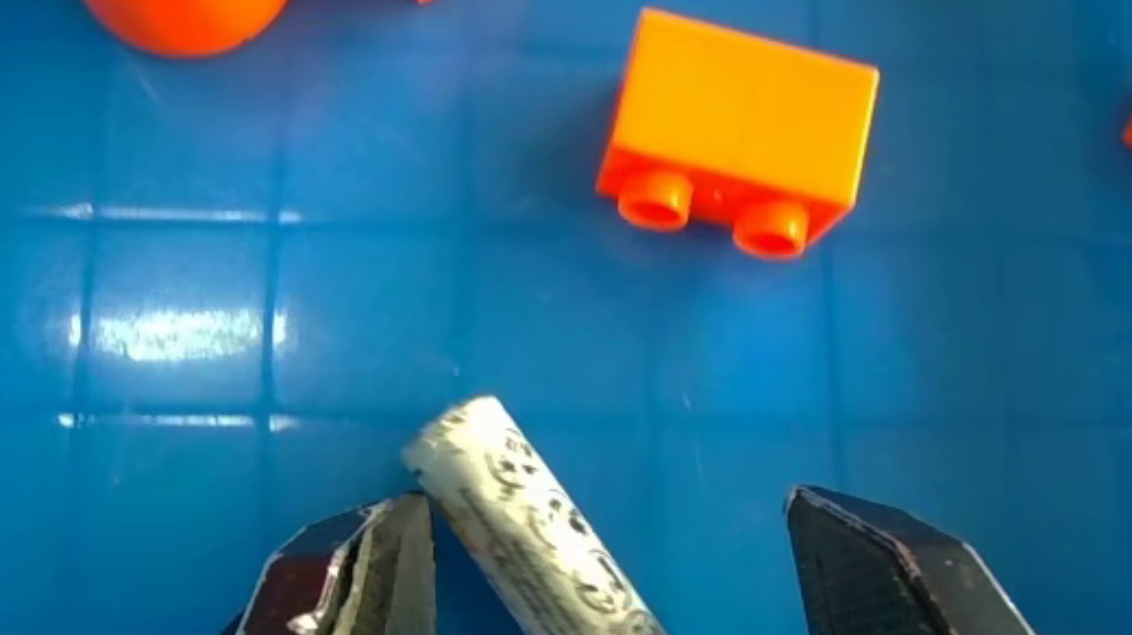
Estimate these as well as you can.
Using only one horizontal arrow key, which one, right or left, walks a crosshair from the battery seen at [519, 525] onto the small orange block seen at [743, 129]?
Right

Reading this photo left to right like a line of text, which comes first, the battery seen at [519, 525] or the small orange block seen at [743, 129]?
The battery

